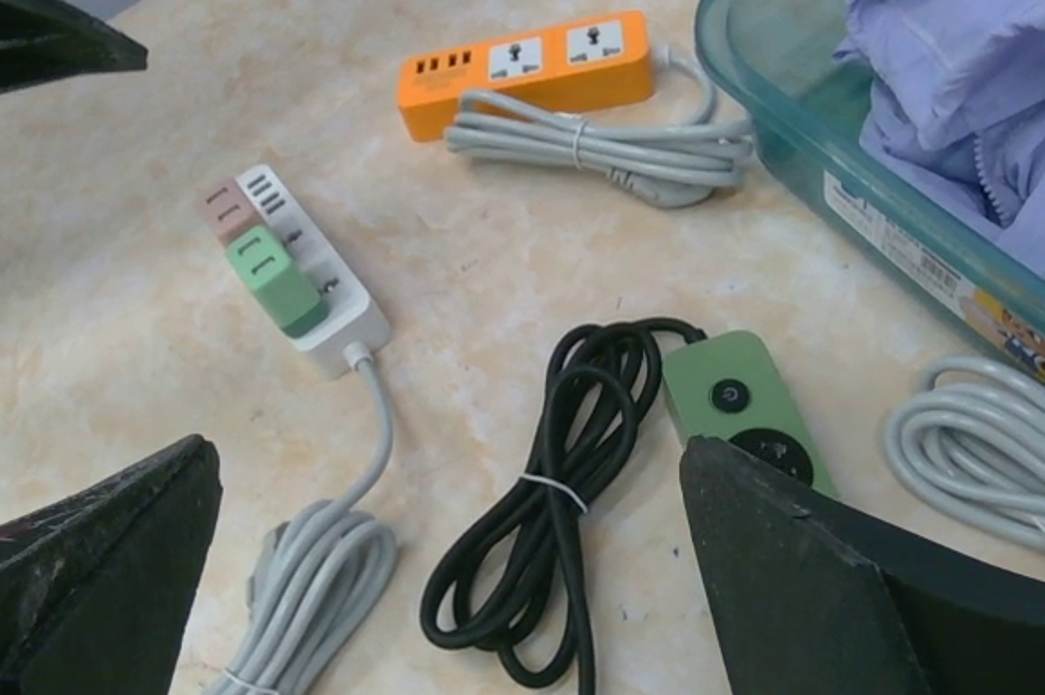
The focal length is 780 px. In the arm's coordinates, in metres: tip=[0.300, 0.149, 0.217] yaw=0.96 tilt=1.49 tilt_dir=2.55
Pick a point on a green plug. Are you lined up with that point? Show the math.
Green plug: pixel (281, 287)
Going straight down, the gripper lands at: (582, 674)
Offset right in the image: about -0.126 m
Offset up in the image: about 0.173 m
Image right, in the arm's axes = (cos(yaw), sin(yaw)) = (cos(0.96), sin(0.96)) = (0.574, 0.819)
Image up, in the arm's axes = (-sin(yaw), cos(yaw)) = (-0.819, 0.574)
Move = offset right * image right + offset up * image up = -0.126 * (0.574, 0.819) + 0.173 * (-0.819, 0.574) = (-0.214, -0.004) m
Goal = tip + move = (0.300, 0.149) + (-0.214, -0.004) = (0.086, 0.145) m
Length of the move = sqrt((-0.214)^2 + (-0.004)^2) = 0.214 m
Lined up (within 0.02 m)? 0.214 >= 0.02, so no
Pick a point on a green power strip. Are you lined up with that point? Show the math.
Green power strip: pixel (726, 393)
Going straight down, the gripper lands at: (582, 674)
Offset right in the image: about 0.072 m
Offset up in the image: about 0.103 m
Image right, in the arm's axes = (cos(yaw), sin(yaw)) = (cos(0.96), sin(0.96)) = (0.574, 0.819)
Image up, in the arm's axes = (-sin(yaw), cos(yaw)) = (-0.819, 0.574)
Move = offset right * image right + offset up * image up = 0.072 * (0.574, 0.819) + 0.103 * (-0.819, 0.574) = (-0.043, 0.118) m
Goal = tip + move = (0.300, 0.149) + (-0.043, 0.118) = (0.257, 0.267) m
Length of the move = sqrt((-0.043)^2 + 0.118^2) = 0.126 m
Lined up (within 0.02 m)? 0.126 >= 0.02, so no
